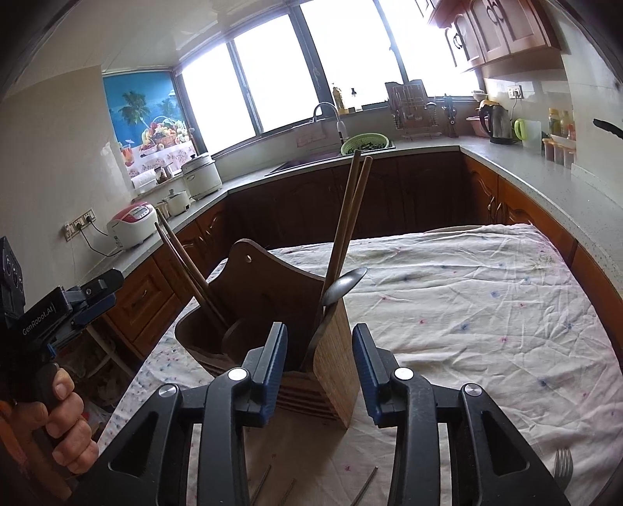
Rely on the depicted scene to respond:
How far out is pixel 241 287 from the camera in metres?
0.210

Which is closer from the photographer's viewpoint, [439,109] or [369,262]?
[369,262]

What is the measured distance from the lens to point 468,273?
32.9cm

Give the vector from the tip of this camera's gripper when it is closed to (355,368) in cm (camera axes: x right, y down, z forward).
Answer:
(3.7, 6.5, 9.3)

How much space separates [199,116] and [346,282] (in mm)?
2621

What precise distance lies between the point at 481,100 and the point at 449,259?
5.669 feet

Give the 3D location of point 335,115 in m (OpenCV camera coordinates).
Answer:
(0.134, -1.112, 1.498)

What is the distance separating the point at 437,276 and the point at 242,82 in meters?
2.268

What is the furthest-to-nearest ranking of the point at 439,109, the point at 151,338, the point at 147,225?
the point at 439,109 > the point at 147,225 > the point at 151,338

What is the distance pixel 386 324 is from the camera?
0.306m

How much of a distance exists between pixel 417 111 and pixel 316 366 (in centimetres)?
162.5

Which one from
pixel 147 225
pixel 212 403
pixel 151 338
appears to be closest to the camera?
pixel 212 403

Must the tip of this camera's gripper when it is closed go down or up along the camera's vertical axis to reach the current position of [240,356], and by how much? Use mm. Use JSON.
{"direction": "down", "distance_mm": 33}

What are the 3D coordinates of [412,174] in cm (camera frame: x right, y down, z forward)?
(49.9, -48.7, 112.1)

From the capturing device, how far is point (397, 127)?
130.3 centimetres

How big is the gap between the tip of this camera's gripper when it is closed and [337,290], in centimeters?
2.9

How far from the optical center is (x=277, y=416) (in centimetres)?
23.4

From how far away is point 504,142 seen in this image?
0.851m

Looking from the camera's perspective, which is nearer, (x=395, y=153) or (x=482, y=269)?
(x=482, y=269)

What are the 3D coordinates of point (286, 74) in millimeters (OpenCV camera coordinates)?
(-257, -1635, 1533)

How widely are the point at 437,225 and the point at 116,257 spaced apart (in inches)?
73.88

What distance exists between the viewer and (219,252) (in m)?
1.389

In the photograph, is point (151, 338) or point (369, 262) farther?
point (151, 338)

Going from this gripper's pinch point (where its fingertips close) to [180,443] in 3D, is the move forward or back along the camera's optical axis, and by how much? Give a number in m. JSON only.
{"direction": "back", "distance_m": 0.079}

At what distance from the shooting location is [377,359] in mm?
85

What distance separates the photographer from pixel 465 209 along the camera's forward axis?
109.6 centimetres

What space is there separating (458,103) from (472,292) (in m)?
1.640
